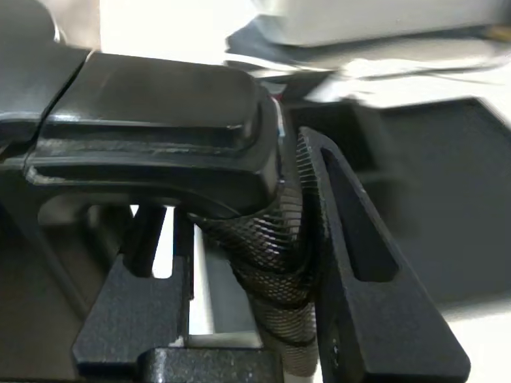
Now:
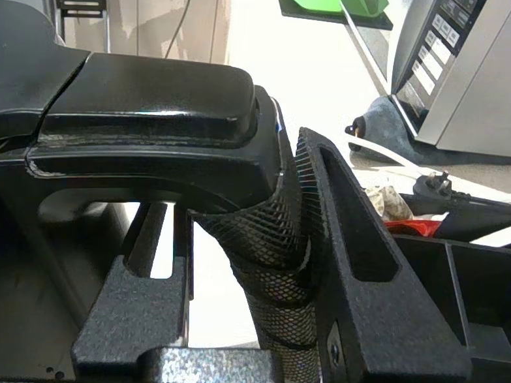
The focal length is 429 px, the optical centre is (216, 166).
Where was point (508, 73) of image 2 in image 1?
out of view
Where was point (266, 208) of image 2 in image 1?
on the gripper
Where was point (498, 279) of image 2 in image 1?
[334, 129]
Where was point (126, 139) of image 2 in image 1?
moved
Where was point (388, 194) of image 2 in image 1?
hidden
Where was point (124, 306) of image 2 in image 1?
on the gripper
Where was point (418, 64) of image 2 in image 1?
out of view
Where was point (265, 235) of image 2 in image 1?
on the gripper
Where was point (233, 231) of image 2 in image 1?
on the gripper
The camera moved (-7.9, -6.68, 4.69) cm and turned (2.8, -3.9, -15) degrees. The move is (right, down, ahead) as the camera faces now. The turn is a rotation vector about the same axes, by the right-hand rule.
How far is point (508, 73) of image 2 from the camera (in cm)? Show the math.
In image 1: out of view, so can't triangulate
Depth by eye ~ 41.8 cm
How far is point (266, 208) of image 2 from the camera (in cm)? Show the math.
In image 1: it moves with the camera, so can't triangulate
Depth by eye ~ 8.2 cm
